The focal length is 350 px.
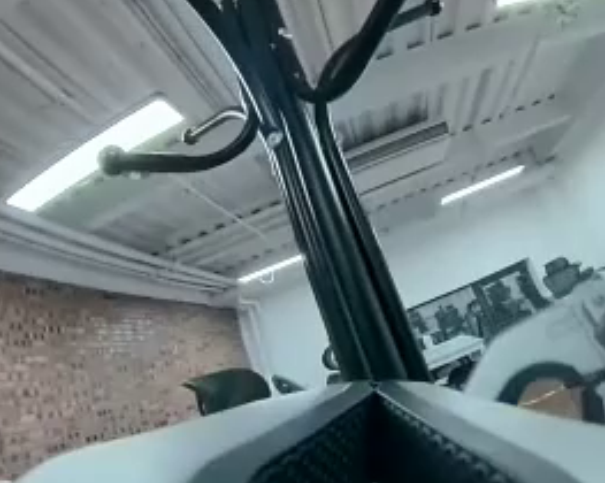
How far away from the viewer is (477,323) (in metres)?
4.678

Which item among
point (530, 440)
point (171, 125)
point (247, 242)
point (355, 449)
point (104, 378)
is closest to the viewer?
point (530, 440)

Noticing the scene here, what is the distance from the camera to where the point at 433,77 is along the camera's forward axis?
233.3 centimetres

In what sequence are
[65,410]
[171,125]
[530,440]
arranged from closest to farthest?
1. [530,440]
2. [171,125]
3. [65,410]

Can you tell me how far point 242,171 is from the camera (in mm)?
3260

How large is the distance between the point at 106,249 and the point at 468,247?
443.4cm

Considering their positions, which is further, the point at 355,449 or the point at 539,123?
the point at 539,123

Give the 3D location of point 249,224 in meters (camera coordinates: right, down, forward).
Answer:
(-0.611, -0.193, 4.031)

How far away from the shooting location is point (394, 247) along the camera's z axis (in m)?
4.943

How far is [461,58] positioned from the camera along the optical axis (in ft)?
7.397

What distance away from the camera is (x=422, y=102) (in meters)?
3.093

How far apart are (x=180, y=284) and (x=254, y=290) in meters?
1.248

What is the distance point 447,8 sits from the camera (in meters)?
2.006

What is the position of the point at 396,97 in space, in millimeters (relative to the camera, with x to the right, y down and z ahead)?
(715, -1124, 2483)

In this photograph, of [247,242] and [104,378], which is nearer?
[104,378]

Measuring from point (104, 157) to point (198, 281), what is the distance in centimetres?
463.0

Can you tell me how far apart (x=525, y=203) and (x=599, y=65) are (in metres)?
2.473

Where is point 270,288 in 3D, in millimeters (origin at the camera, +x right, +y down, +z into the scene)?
(-497, 725, 5370)

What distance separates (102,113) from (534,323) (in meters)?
2.671

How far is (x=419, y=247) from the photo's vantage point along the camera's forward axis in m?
4.832

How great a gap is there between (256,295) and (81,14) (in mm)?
4445

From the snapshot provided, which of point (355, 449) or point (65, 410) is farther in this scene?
point (65, 410)

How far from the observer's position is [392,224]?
4804mm
